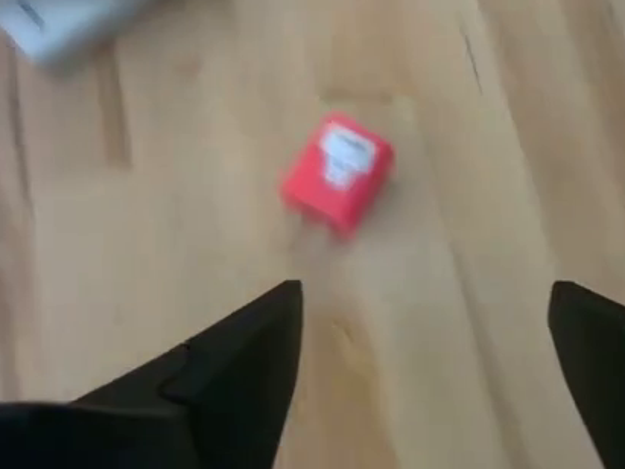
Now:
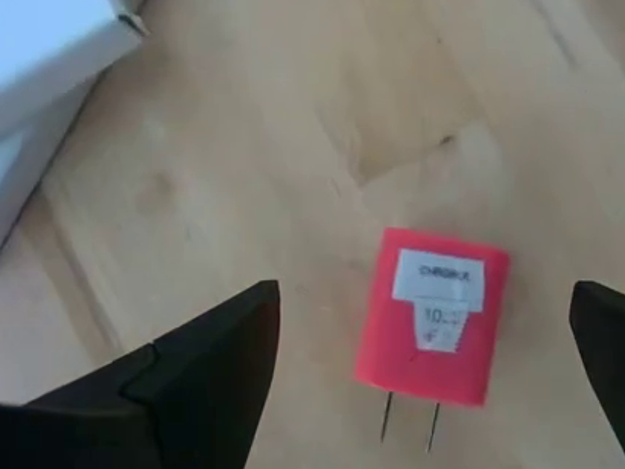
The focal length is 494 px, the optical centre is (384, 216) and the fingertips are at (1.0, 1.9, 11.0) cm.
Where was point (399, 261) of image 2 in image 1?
[329, 129]
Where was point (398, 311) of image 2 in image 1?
[319, 155]
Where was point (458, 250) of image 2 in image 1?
[365, 136]
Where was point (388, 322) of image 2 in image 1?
[312, 158]
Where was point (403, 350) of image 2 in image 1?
[315, 178]
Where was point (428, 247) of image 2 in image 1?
[348, 128]
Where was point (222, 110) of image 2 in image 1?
[252, 32]
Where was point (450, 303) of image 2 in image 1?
[350, 161]
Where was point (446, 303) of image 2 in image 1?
[348, 161]
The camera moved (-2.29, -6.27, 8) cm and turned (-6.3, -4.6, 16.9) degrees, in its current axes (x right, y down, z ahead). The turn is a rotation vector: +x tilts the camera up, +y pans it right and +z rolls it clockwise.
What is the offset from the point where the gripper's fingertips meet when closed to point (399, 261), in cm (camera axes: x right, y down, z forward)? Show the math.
Same point in image 1: (329, 129)
Lens distortion: small
With the camera's turn undone = (329, 129) rotated by (6.3, 4.6, -16.9) degrees = (336, 88)
Parallax in y = 88 − 261 = -173 px
Pixels from centre = 88 − 216 = -128 px
Depth = (focal length × move down − pixels from centre × move ahead) ÷ parallax = (494 × (-6.27) − (-128) × 8) ÷ (-173) = (-3097.38 − (-1024)) ÷ (-173) = -2073.38 ÷ (-173) = 12.0 cm
Right of the camera = (x − centre x) × depth ÷ focal length = (399 − 384) × 12.0 ÷ 494 = 0.4 cm
Down from the camera = (y − centre y) × depth ÷ focal length = (261 − 216) × 12.0 ÷ 494 = 1.1 cm
Offset = (right, down, depth) − fingertips = (0.4, 1.1, 12.0) − (1.0, 1.9, 11.0) = (-0.6, -0.8, 1.0) cm
If I closed now, would that point be between the fingertips? maybe
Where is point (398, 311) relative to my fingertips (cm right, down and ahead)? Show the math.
Same point in image 1: (319, 155)
Lens distortion: small
With the camera's turn undone = (319, 155) rotated by (6.3, 4.6, -16.9) degrees = (335, 117)
Parallax in y = 117 − 311 = -194 px
Pixels from centre = 117 − 216 = -99 px
Depth = (focal length × move down − pixels from centre × move ahead) ÷ parallax = (494 × (-6.27) − (-99) × 8) ÷ (-194) = (-3097.38 − (-792)) ÷ (-194) = -2305.38 ÷ (-194) = 11.9 cm
Right of the camera = (x − centre x) × depth ÷ focal length = (398 − 384) × 11.9 ÷ 494 = 0.3 cm
Down from the camera = (y − centre y) × depth ÷ focal length = (311 − 216) × 11.9 ÷ 494 = 2.3 cm
Offset = (right, down, depth) − fingertips = (0.3, 2.3, 11.9) − (1.0, 1.9, 11.0) = (-0.7, 0.4, 0.9) cm
If I closed now, would that point be between the fingertips? maybe
